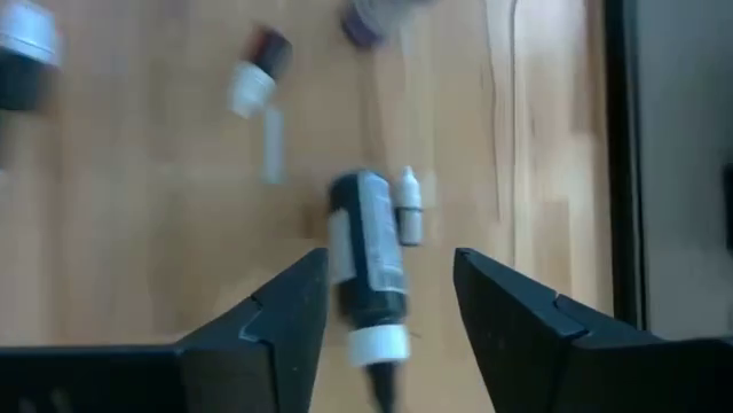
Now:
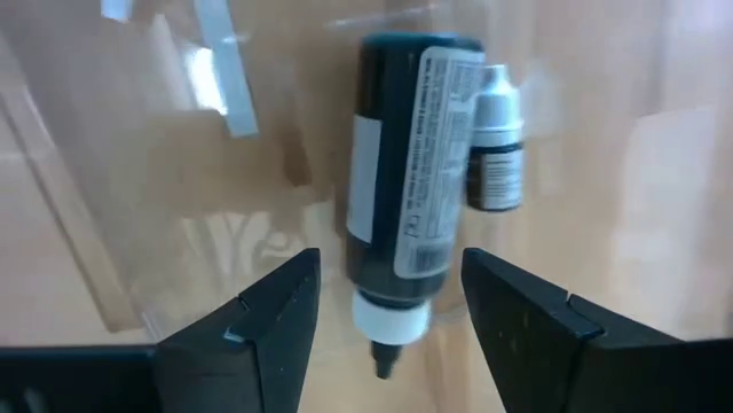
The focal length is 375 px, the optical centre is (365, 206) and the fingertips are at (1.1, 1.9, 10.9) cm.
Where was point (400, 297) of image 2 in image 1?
[381, 309]
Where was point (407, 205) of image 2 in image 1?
[368, 246]
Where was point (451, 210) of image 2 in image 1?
[394, 249]
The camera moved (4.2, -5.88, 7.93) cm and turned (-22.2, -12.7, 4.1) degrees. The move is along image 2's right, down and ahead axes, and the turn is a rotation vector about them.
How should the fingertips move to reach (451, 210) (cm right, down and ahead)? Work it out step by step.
Same point in image 1: (394, 249)
Lens distortion: small
Corrected for the turn = (394, 249) rotated by (22.2, 12.7, -4.1) degrees = (482, 93)
Parallax in y = 93 - 210 = -117 px
Pixels from centre = 93 - 206 = -113 px
Depth = (focal length * move down - pixels from centre * move ahead) / parallax = (375 * (-5.88) - (-113) * 7.93) / (-117) = (-2205 - (-896.09)) / (-117) = -1308.91 / (-117) = 11.2 cm
Right of the camera = (x - centre x) * depth / focal length = (451 - 365) * 11.2 / 375 = 2.6 cm
Down from the camera = (y - centre y) * depth / focal length = (210 - 206) * 11.2 / 375 = 0.1 cm
From the fingertips = (right, down, depth) - fingertips = (2.6, 0.1, 11.2) - (1.1, 1.9, 10.9) = (1.5, -1.8, 0.3) cm
If I closed now, would that point be between the fingertips? maybe
